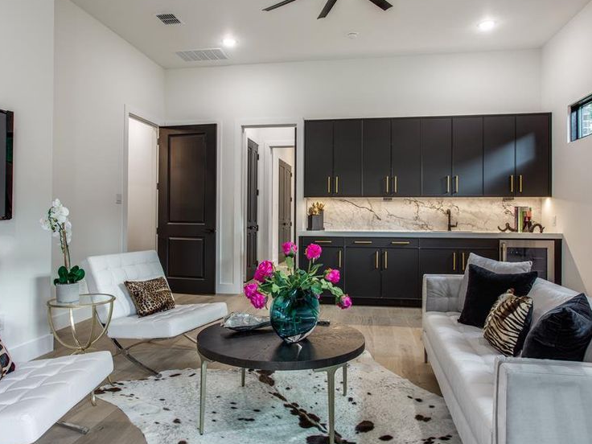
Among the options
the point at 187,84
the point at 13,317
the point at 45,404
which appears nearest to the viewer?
the point at 45,404

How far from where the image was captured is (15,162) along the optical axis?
10.2ft

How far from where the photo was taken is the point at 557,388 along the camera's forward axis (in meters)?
1.28

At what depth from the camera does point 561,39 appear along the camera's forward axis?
16.2ft

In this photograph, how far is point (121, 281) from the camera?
3354mm

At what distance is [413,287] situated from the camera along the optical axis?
208 inches

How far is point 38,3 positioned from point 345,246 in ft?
12.8

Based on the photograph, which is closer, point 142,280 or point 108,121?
point 142,280

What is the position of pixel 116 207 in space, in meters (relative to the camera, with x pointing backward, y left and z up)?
(-5.01, 2.11, 0.16)

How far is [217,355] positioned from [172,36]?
434 centimetres

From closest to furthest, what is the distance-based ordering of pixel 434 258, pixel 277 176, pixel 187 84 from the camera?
pixel 434 258
pixel 187 84
pixel 277 176

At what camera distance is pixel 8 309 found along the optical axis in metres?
3.05

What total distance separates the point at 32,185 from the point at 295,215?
3220 millimetres

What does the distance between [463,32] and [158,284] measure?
4347 millimetres

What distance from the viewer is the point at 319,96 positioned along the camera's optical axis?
5925 mm

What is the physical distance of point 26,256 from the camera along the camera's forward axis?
3.21 meters

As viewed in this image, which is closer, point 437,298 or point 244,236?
point 437,298

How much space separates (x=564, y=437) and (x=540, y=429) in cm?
7

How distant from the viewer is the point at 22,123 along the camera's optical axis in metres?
3.17

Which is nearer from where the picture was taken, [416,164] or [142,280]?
[142,280]

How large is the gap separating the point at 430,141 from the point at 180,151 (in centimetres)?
340

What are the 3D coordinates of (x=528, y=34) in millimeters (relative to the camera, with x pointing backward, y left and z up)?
(-5097, -2689, 2176)

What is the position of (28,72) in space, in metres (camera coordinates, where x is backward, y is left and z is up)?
(-3.22, 2.01, 1.12)
